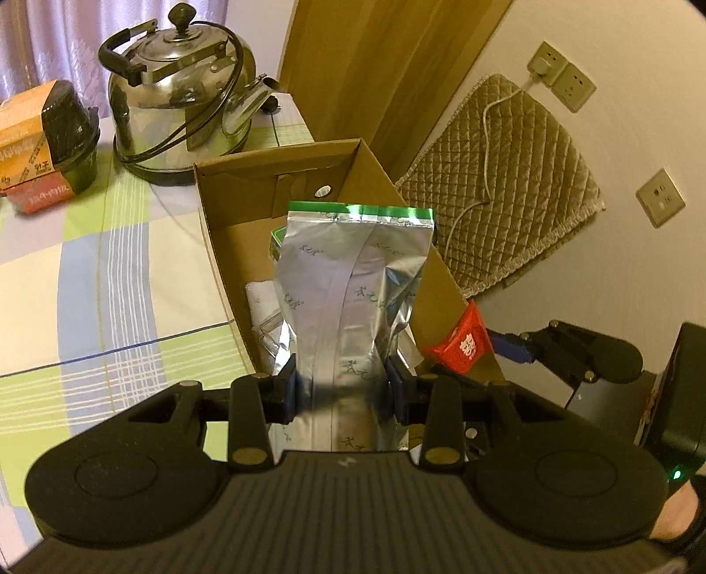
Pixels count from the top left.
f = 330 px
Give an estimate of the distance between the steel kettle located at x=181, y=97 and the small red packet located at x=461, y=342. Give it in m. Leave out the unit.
0.407
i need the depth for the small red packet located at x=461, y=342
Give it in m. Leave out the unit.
0.230
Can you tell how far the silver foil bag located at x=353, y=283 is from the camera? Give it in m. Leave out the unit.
0.128
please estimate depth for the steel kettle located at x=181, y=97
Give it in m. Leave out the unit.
0.322
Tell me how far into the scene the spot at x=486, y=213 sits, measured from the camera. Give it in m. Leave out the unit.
0.729
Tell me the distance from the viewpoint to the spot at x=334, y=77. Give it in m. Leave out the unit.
0.618
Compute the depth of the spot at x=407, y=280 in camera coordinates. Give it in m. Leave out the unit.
0.132
